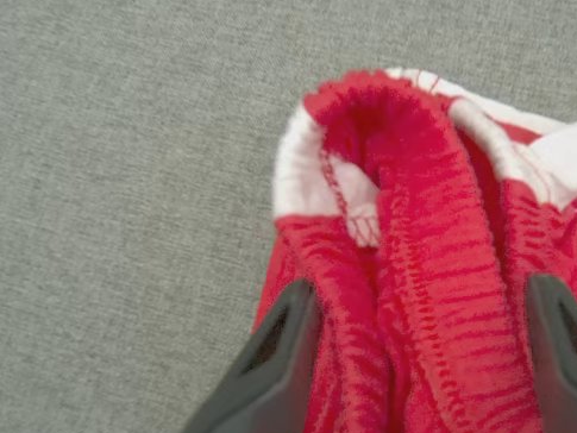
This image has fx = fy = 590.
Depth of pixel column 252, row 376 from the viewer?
8.9 cm
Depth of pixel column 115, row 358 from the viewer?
17.4 cm
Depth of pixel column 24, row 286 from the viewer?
18.7 cm
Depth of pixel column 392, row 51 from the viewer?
18.4 cm
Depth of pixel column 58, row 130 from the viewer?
20.0 cm
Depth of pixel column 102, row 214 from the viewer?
18.8 cm
